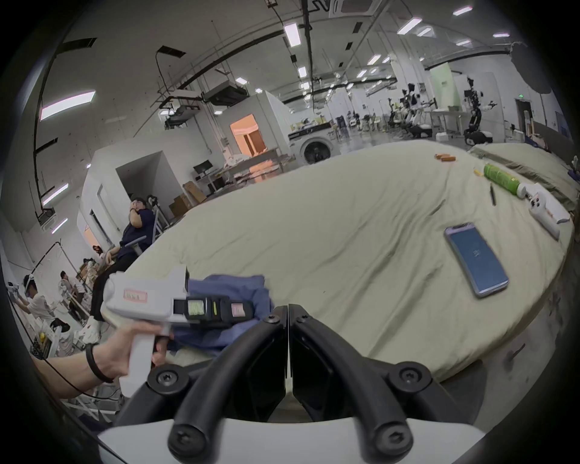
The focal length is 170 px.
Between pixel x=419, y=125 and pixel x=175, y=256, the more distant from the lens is pixel x=419, y=125.
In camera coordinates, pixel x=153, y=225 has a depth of 1.46 m.
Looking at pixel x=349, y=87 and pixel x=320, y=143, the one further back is pixel x=349, y=87.
